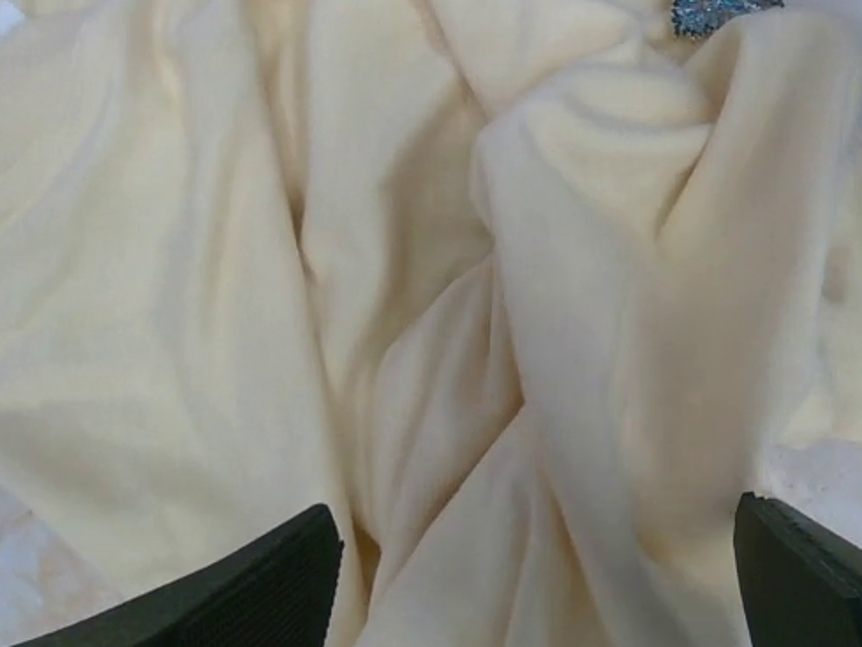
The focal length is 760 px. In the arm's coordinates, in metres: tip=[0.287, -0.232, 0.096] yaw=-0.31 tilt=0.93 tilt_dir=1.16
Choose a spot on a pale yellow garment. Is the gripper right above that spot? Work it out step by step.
Pale yellow garment: at (436, 261)
Spot straight below the gripper: (537, 514)
Error right in the image ≈ -0.022 m
Error up in the image ≈ 0.065 m
Image right, in the arm's axes = (cos(yaw), sin(yaw)) = (cos(-0.31), sin(-0.31)) = (0.952, -0.305)
Image up, in the arm's axes = (-sin(yaw), cos(yaw)) = (0.305, 0.952)
Move = error right × image right + error up × image up = -0.022 × (0.952, -0.305) + 0.065 × (0.305, 0.952) = (-0.001, 0.069) m
Target = tip + move = (0.287, -0.232) + (-0.001, 0.069) = (0.286, -0.163) m
Distance to move = √((-0.001)² + 0.069²) = 0.069 m
Lined up (within 0.02 m)? 0.069 ≥ 0.02, so no
